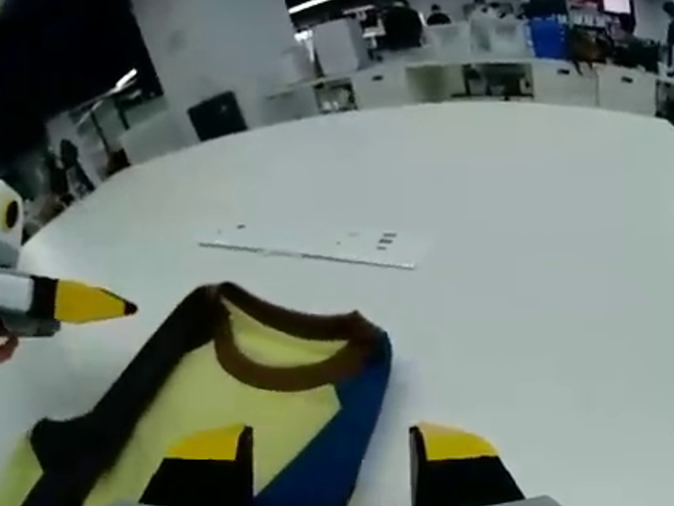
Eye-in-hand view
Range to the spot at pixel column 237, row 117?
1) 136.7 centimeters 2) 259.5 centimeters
2
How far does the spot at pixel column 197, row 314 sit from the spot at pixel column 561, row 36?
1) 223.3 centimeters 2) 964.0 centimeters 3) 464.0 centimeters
1
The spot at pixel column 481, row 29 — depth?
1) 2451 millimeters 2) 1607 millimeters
2
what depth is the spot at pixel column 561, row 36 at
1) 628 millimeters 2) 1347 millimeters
2
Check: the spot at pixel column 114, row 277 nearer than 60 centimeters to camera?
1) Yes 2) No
1
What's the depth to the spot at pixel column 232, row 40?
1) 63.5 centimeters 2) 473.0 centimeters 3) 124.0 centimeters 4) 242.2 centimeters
4
